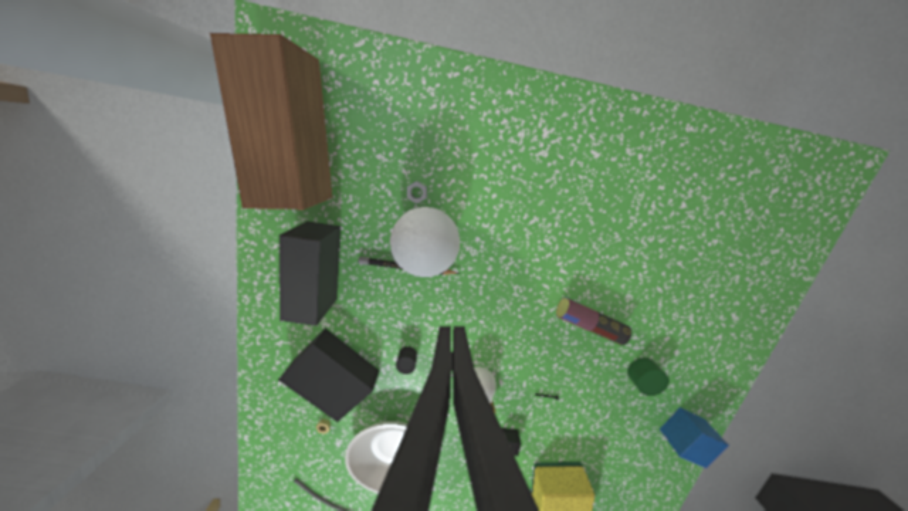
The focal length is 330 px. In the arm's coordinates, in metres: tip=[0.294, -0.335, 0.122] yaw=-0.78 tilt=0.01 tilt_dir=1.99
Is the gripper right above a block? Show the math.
Block: pixel (274, 119)
Going straight down, the gripper lands at: (451, 251)
Offset right in the image ≈ -0.115 m
Offset up in the image ≈ 0.091 m
Image right, in the arm's axes = (cos(yaw), sin(yaw)) = (cos(-0.78), sin(-0.78)) = (0.711, -0.703)
Image up, in the arm's axes = (-sin(yaw), cos(yaw)) = (0.703, 0.711)
Move = offset right × image right + offset up × image up = -0.115 × (0.711, -0.703) + 0.091 × (0.703, 0.711) = (-0.018, 0.146) m
Goal = tip + move = (0.294, -0.335) + (-0.018, 0.146) = (0.276, -0.189) m
Length of the move = √((-0.018)² + 0.146²) = 0.147 m
Lined up (within 0.02 m)? 0.147 ≥ 0.02, so no
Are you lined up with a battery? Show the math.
Battery: pixel (593, 321)
Going straight down, the gripper lands at: (451, 251)
Offset right in the image ≈ 0.133 m
Offset up in the image ≈ -0.071 m
Image right, in the arm's axes = (cos(yaw), sin(yaw)) = (cos(-0.78), sin(-0.78)) = (0.711, -0.703)
Image up, in the arm's axes = (-sin(yaw), cos(yaw)) = (0.703, 0.711)
Move = offset right × image right + offset up × image up = 0.133 × (0.711, -0.703) + (-0.071) × (0.703, 0.711) = (0.045, -0.144) m
Goal = tip + move = (0.294, -0.335) + (0.045, -0.144) = (0.339, -0.479) m
Length of the move = √(0.045² + (-0.144)²) = 0.151 m
Lined up (within 0.02 m)? 0.151 ≥ 0.02, so no
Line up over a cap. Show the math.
Cap: pixel (406, 361)
Going straight down, the gripper lands at: (451, 251)
Offset right in the image ≈ -0.041 m
Offset up in the image ≈ -0.119 m
Image right, in the arm's axes = (cos(yaw), sin(yaw)) = (cos(-0.78), sin(-0.78)) = (0.711, -0.703)
Image up, in the arm's axes = (-sin(yaw), cos(yaw)) = (0.703, 0.711)
Move = offset right × image right + offset up × image up = -0.041 × (0.711, -0.703) + (-0.119) × (0.703, 0.711) = (-0.113, -0.056) m
Goal = tip + move = (0.294, -0.335) + (-0.113, -0.056) = (0.181, -0.391) m
Length of the move = √((-0.113)² + (-0.056)²) = 0.126 m
Already lined up (within 0.02 m)? 0.126 ≥ 0.02, so no
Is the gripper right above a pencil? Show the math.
Pencil: pixel (389, 264)
Going straight down, the gripper lands at: (451, 251)
Offset right in the image ≈ -0.056 m
Offset up in the image ≈ -0.026 m
Image right, in the arm's axes = (cos(yaw), sin(yaw)) = (cos(-0.78), sin(-0.78)) = (0.711, -0.703)
Image up, in the arm's axes = (-sin(yaw), cos(yaw)) = (0.703, 0.711)
Move = offset right × image right + offset up × image up = -0.056 × (0.711, -0.703) + (-0.026) × (0.703, 0.711) = (-0.058, 0.021) m
Goal = tip + move = (0.294, -0.335) + (-0.058, 0.021) = (0.236, -0.314) m
Length of the move = √((-0.058)² + 0.021²) = 0.062 m
Lined up (within 0.02 m)? 0.062 ≥ 0.02, so no
